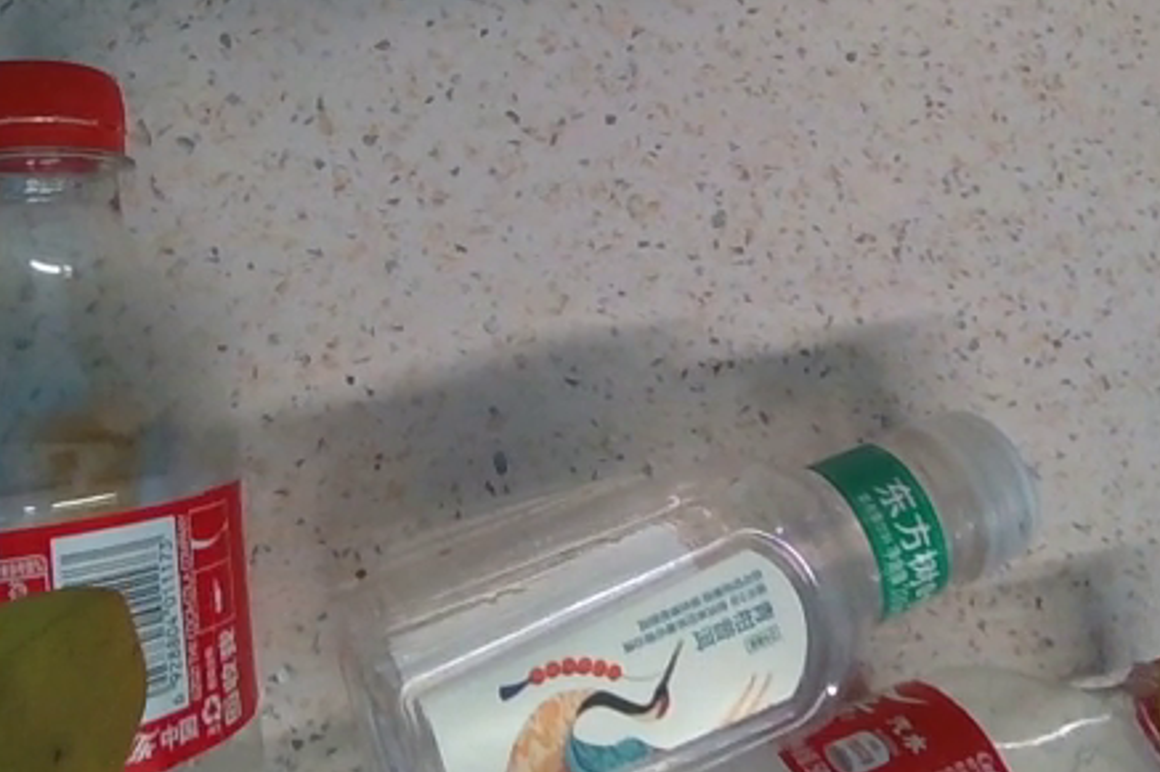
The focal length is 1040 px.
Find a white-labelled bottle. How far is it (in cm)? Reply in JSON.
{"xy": [561, 659], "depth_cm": 19.5}
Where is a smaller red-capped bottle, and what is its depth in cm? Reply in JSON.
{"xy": [59, 452], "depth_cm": 17.9}
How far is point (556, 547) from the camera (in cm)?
21.3
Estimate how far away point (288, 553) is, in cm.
23.7
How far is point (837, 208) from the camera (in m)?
0.29
